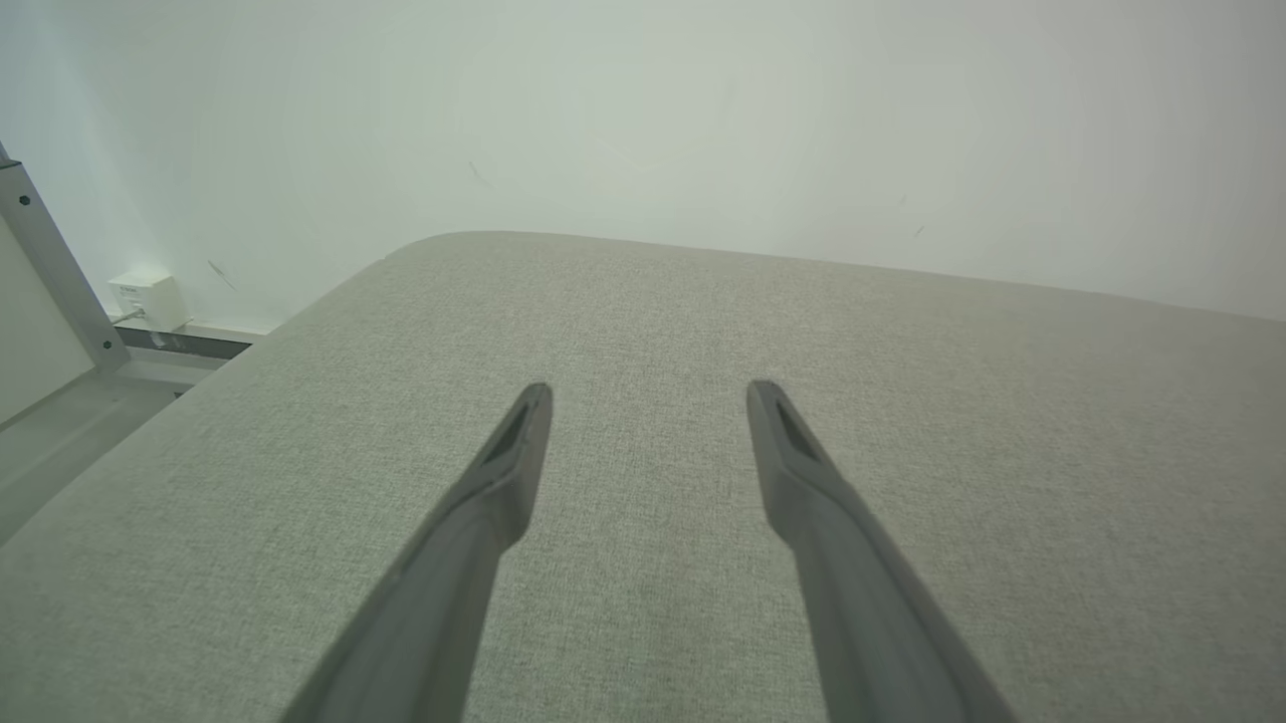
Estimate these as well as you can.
From the image, the width of the small white box @ (x=145, y=298) is estimated at 7.8 cm.
The distance between the lens and the small white box @ (x=145, y=298) is 74.7 cm.
